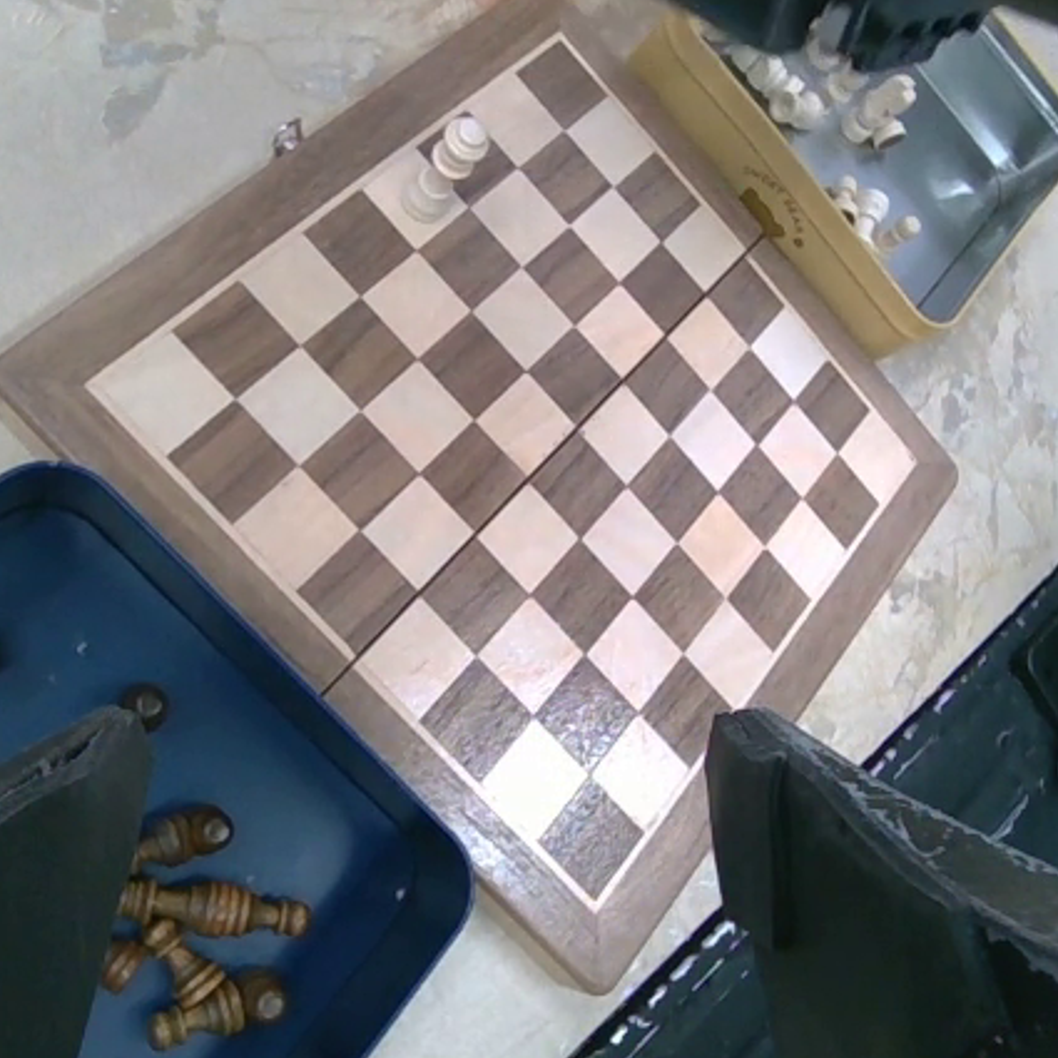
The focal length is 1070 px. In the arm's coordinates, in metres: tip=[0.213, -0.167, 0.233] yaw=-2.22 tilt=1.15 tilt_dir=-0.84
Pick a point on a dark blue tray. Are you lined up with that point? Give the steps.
Dark blue tray: at (43, 568)
Spot straight below the gripper: (201, 802)
Offset right in the image ≈ -0.053 m
Offset up in the image ≈ 0.070 m
Image right, in the arm's axes = (cos(yaw), sin(yaw)) = (cos(-2.22), sin(-2.22)) = (-0.605, -0.797)
Image up, in the arm's axes = (-sin(yaw), cos(yaw)) = (0.797, -0.605)
Move = offset right * image right + offset up * image up = -0.053 * (-0.605, -0.797) + 0.070 * (0.797, -0.605) = (0.088, 0.000) m
Target = tip + move = (0.213, -0.167) + (0.088, 0.000) = (0.301, -0.167) m
Length of the move = sqrt(0.088^2 + 0.000^2) = 0.088 m
Lined up (within 0.02 m)? 0.088 >= 0.02, so no
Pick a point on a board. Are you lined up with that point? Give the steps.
Board: at (506, 436)
Spot straight below the gripper: (201, 802)
Offset right in the image ≈ 0.096 m
Offset up in the image ≈ 0.132 m
Image right, in the arm's axes = (cos(yaw), sin(yaw)) = (cos(-2.22), sin(-2.22)) = (-0.605, -0.797)
Image up, in the arm's axes = (-sin(yaw), cos(yaw)) = (0.797, -0.605)
Move = offset right * image right + offset up * image up = 0.096 * (-0.605, -0.797) + 0.132 * (0.797, -0.605) = (0.047, -0.156) m
Target = tip + move = (0.213, -0.167) + (0.047, -0.156) = (0.260, -0.323) m
Length of the move = sqrt(0.047^2 + (-0.156)^2) = 0.163 m
Lined up (within 0.02 m)? 0.163 >= 0.02, so no
